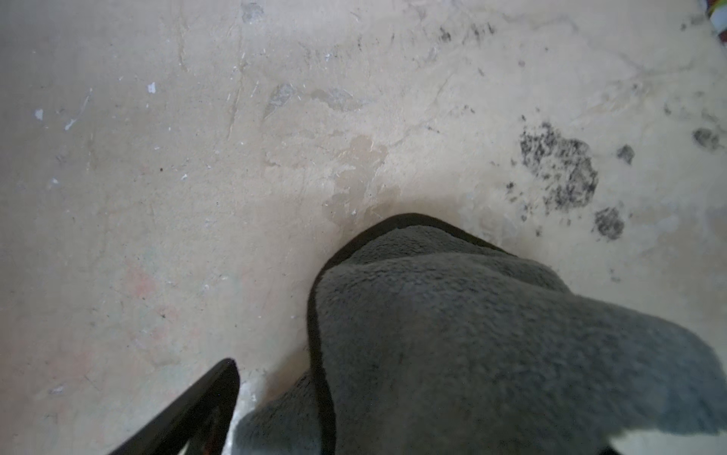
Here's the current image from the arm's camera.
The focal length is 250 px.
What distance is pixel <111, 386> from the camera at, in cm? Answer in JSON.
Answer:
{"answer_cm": 13.5}
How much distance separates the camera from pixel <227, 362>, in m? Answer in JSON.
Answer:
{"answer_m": 0.088}
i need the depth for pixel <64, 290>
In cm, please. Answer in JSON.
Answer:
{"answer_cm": 14.4}
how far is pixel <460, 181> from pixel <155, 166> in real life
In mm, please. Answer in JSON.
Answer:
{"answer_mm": 193}
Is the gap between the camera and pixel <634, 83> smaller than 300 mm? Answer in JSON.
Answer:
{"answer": true}
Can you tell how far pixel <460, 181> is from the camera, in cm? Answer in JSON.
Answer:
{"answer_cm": 16.2}
